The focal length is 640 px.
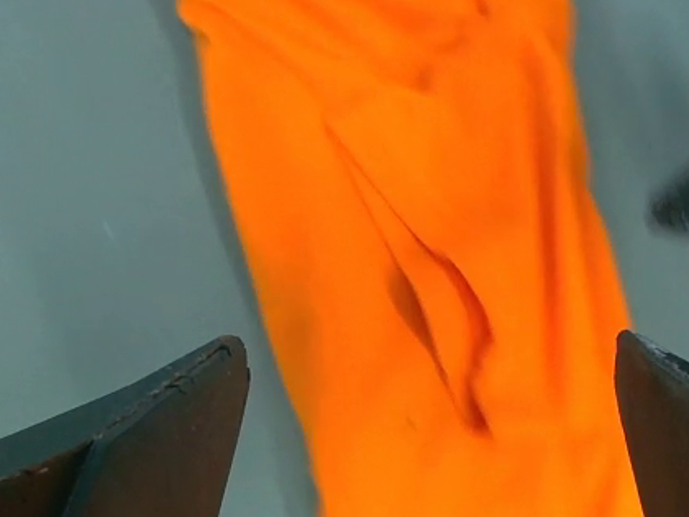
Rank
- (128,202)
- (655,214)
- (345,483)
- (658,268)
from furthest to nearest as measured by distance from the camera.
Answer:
1. (658,268)
2. (128,202)
3. (345,483)
4. (655,214)

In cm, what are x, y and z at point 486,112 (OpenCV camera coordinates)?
(5.8, -6.0, 25.8)

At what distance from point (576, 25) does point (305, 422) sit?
0.228 m

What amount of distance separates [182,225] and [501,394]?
0.140 meters

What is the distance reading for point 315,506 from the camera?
0.248 meters

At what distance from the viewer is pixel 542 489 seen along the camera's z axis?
0.244m

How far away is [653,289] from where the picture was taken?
28.8 centimetres

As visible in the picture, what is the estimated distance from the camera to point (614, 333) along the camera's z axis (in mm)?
269

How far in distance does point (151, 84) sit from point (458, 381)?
0.169 metres

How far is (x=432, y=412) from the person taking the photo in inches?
9.56

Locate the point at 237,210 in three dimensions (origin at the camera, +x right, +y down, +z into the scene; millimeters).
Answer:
(-39, -18, 245)

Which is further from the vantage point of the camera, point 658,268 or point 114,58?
point 658,268

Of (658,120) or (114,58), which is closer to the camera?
(114,58)

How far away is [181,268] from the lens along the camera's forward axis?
0.255 meters

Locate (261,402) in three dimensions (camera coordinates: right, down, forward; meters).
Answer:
(-0.031, 0.056, 0.251)

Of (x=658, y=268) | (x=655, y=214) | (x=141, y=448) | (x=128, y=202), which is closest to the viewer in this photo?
(x=141, y=448)

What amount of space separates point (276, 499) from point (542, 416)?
0.354 ft

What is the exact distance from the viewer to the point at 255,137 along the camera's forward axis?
0.819ft

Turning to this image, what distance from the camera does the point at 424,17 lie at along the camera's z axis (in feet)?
0.857

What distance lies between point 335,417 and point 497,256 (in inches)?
3.53

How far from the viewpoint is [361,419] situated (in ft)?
0.787

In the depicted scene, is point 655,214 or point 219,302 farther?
point 219,302

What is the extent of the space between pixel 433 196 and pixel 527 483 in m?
0.119
